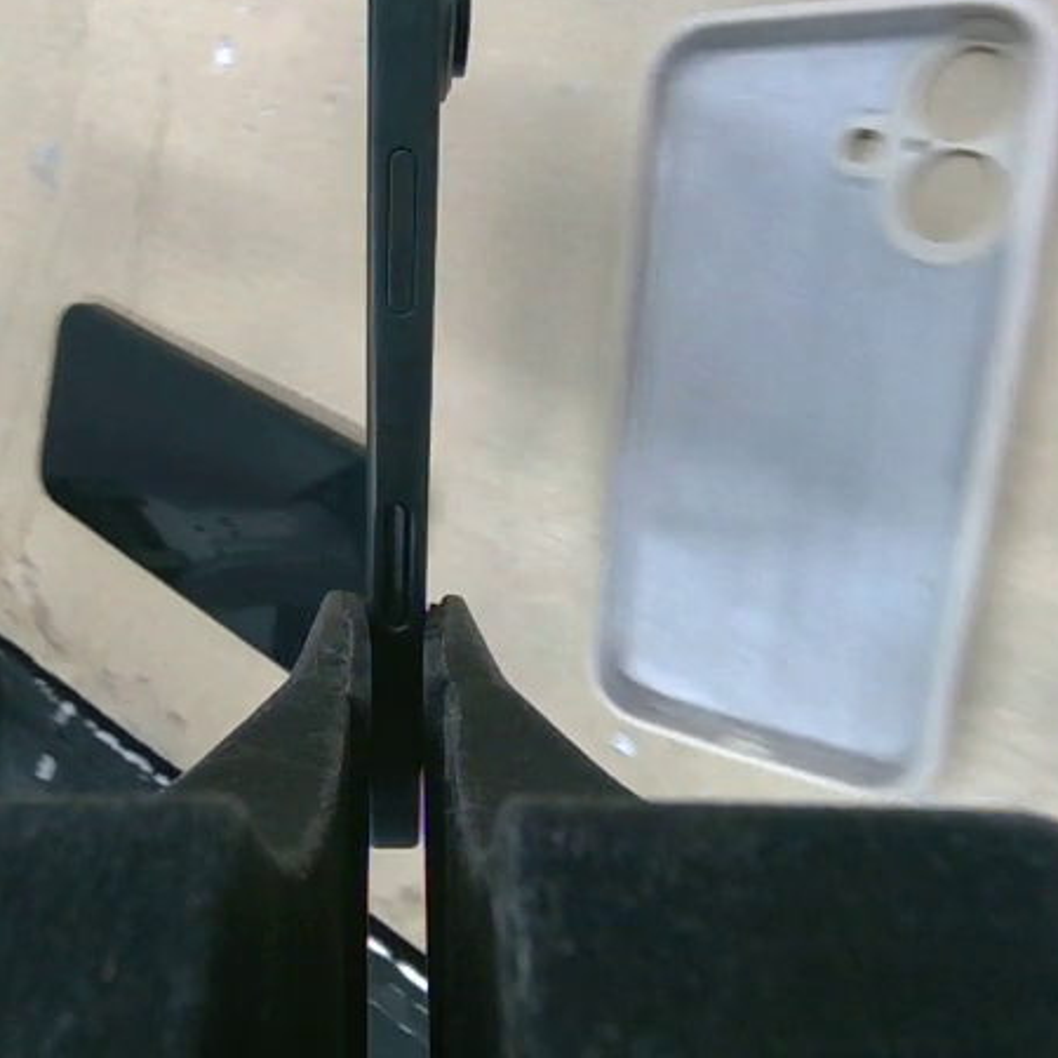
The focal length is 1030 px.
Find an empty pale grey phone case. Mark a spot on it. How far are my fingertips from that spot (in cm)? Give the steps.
Where the fingertips would meet: pixel (400, 615), depth ≈ 15.0 cm
Empty pale grey phone case: pixel (807, 379), depth ≈ 20.8 cm
Ahead = object depth − fingertip depth = 20.8 − 15.0 = 5.8 cm
Right of the fingertips ≈ 8.2 cm
Down from the fingertips ≈ -4.2 cm
Distance = √(ahead² + right² + down²) = √(5.8² + 8.2² + (-4.2)²) = 10.9 cm
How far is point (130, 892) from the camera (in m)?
0.033
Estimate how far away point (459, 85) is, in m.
0.239
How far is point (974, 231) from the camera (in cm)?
18.6
